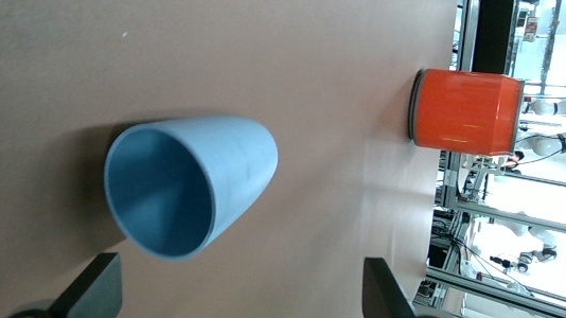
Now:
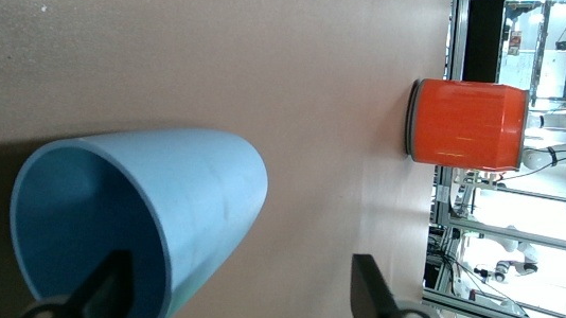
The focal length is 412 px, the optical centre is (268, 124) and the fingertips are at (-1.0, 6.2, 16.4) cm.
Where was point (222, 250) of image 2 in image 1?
[244, 202]
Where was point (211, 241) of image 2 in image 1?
[237, 194]
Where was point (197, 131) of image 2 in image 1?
[227, 118]
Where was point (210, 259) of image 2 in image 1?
[236, 206]
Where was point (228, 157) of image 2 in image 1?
[248, 138]
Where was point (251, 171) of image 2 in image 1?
[266, 147]
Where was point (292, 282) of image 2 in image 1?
[298, 244]
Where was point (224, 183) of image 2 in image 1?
[247, 155]
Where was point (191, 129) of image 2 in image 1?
[222, 116]
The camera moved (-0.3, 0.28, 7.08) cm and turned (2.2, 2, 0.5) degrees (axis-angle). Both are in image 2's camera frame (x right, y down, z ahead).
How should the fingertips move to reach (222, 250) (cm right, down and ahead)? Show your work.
In image 1: (244, 202)
Lens distortion: small
With the camera's turn undone = (244, 202) rotated by (-2.2, -2, -0.5) degrees = (230, 219)
Disparity in y = 219 − 250 = -31 px
Pixels from centre = 219 − 124 = 95 px
Depth = (focal length × move down − pixels from centre × move ahead) / disparity = (412 × 0.28 − 95 × 7.08) / (-31) = (115.36 − 672.6) / (-31) = -557.24 / (-31) = 18.0 cm
Right of the camera = (x − centre x) × depth / focal length = (222 − 268) × 18.0 / 412 = -2.0 cm
Down from the camera = (y − centre y) × depth / focal length = (250 − 124) × 18.0 / 412 = 5.5 cm
Offset = (right, down, depth) − fingertips = (-2.0, 5.5, 18.0) − (-1.0, 6.2, 16.4) = (-1.0, -0.7, 1.6) cm
Is that point where the fingertips would close? no
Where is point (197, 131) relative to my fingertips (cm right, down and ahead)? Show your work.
In image 1: (227, 118)
Lens distortion: small, but the point shifts too little to triangulate reliably
Estimated depth ≈ 20.3 cm
Right of the camera = (x − centre x) × depth / focal length = (197 − 268) × 20.3 / 412 = -3.5 cm
Down from the camera = (y − centre y) × depth / focal length = (131 − 124) × 20.3 / 412 = 0.3 cm
Offset = (right, down, depth) − fingertips = (-3.5, 0.3, 20.3) − (-1.0, 6.2, 16.4) = (-2.5, -5.9, 3.9) cm
Is that point where the fingertips would close? no
